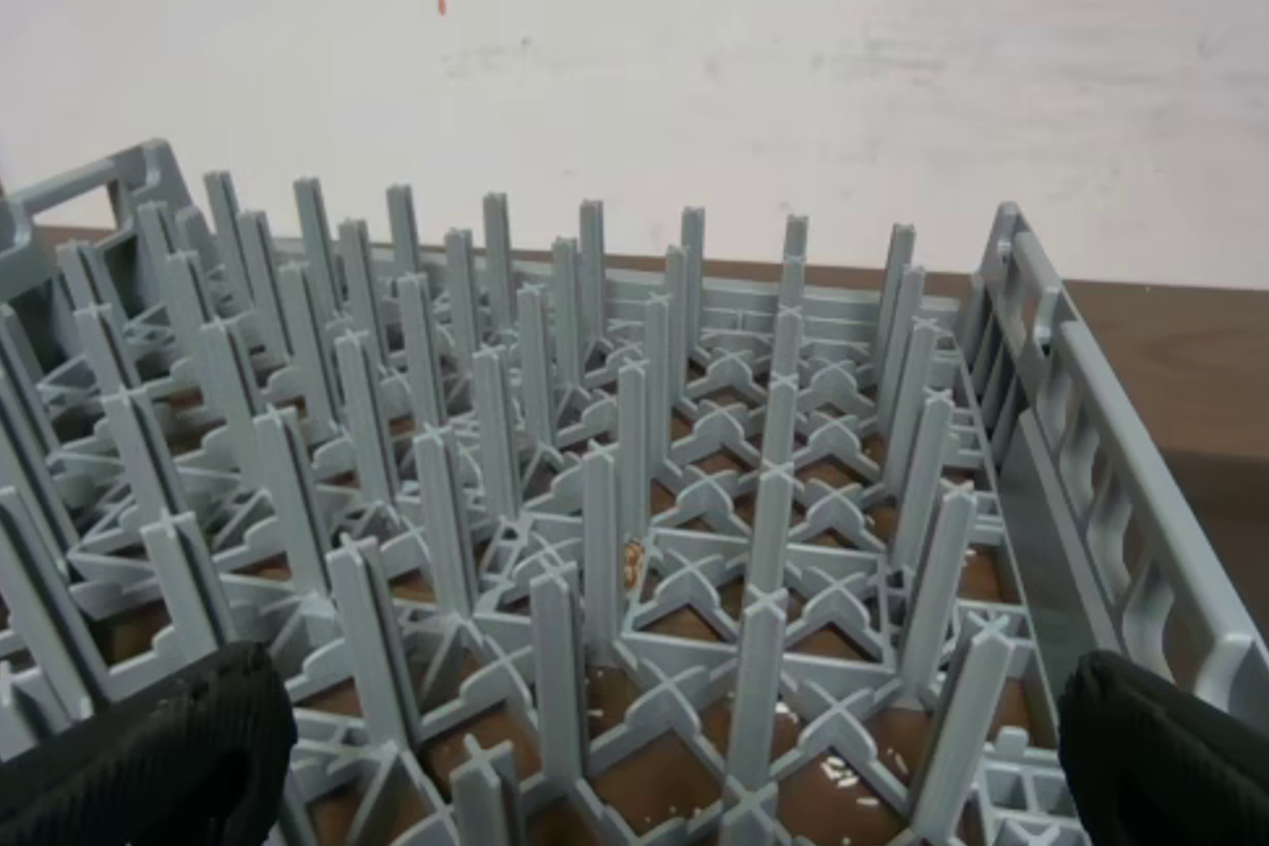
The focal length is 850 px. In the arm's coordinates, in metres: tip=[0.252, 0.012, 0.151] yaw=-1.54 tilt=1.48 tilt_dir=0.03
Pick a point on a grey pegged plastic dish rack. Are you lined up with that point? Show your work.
Grey pegged plastic dish rack: at (620, 520)
Going straight down, the gripper lands: below the picture
Error right in the picture ≈ -0.014 m
Error up in the picture ≈ 0.142 m
Picture right, in the arm's axes = (cos(yaw), sin(yaw)) = (cos(-1.54), sin(-1.54)) = (0.031, -1.000)
Picture up, in the arm's axes = (-sin(yaw), cos(yaw)) = (1.000, 0.031)
Move = error right · picture right + error up · picture up = -0.014 · (0.031, -1.000) + 0.142 · (1.000, 0.031) = (0.142, 0.018) m
New position = tip + move = (0.252, 0.012) + (0.142, 0.018) = (0.394, 0.030) m
Distance to move = √(0.142² + 0.018²) = 0.143 m
Lined up (within 0.02 m)? 0.143 ≥ 0.02, so no
